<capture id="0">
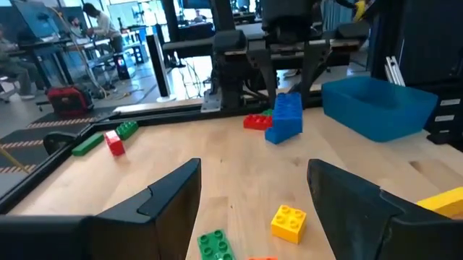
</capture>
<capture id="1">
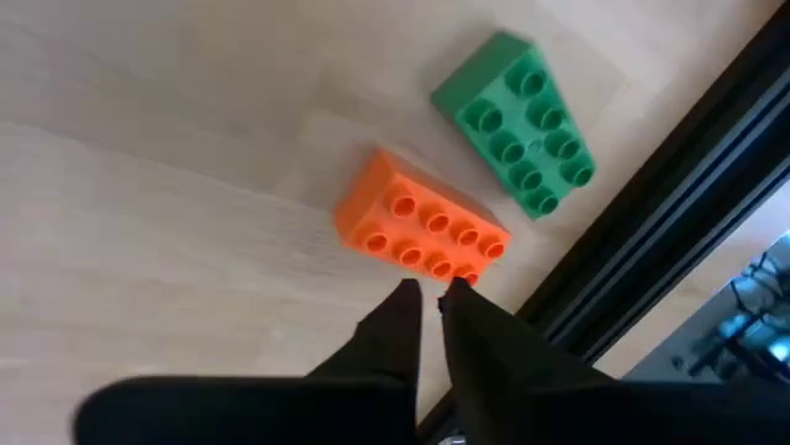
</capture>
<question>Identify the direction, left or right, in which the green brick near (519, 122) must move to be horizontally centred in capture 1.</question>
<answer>left</answer>
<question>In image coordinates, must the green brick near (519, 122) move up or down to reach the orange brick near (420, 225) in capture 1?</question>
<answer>down</answer>
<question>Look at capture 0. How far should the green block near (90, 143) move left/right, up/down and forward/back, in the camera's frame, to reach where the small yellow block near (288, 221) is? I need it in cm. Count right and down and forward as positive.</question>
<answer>(38.2, 7.7, -25.4)</answer>
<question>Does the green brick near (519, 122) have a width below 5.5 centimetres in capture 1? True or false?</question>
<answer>true</answer>
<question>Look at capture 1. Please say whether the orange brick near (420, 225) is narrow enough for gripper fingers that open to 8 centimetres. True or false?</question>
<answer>true</answer>
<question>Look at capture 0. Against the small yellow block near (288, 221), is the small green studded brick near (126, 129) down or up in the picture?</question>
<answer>up</answer>
